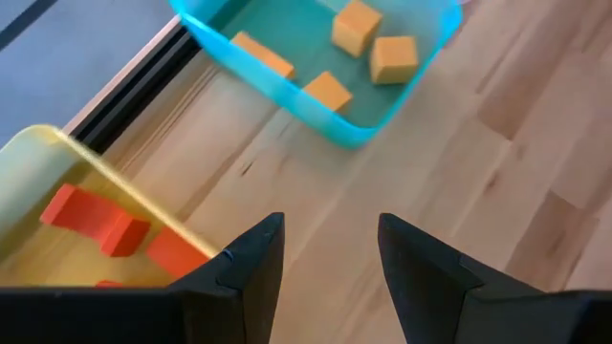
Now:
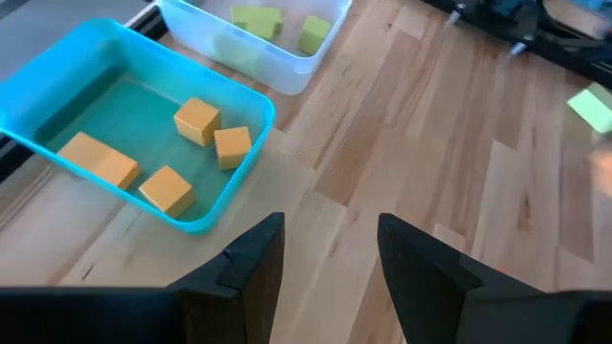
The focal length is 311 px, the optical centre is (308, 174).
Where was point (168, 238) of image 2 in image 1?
[319, 148]
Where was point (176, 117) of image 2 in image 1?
[336, 19]
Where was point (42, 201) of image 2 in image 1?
[207, 98]
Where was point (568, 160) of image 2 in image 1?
out of view
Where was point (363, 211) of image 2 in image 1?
[531, 148]
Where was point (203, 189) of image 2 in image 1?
[354, 103]
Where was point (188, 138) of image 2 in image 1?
[342, 46]
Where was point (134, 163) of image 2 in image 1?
[291, 66]
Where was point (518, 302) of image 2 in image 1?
on the gripper
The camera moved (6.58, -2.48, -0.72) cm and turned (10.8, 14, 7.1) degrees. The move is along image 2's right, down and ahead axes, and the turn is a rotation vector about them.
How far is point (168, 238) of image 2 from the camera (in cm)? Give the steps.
Same point in image 1: (319, 148)
Lens distortion: small
Without the rotation = (319, 148) rotated by (-10.8, -14, -7.1) degrees = (242, 211)
Parallax in x = 242 - 168 = 74 px
Pixels from centre = 242 - 308 = -66 px
Depth = (focal length * move right - pixels from centre * move ahead) / parallax = (311 * 6.58 - (-66) * (-0.72)) / 74 = (2046.38 - 47.52) / 74 = 1998.86 / 74 = 27.0 cm
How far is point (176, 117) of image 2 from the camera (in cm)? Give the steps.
Same point in image 1: (336, 19)
Lens distortion: small
Without the rotation = (336, 19) rotated by (-10.8, -14, -7.1) degrees = (245, 88)
Parallax in x = 245 - 176 = 69 px
Pixels from centre = 245 - 308 = -63 px
Depth = (focal length * move right - pixels from centre * move ahead) / parallax = (311 * 6.58 - (-63) * (-0.72)) / 69 = (2046.38 - 45.36) / 69 = 2001.02 / 69 = 29.0 cm
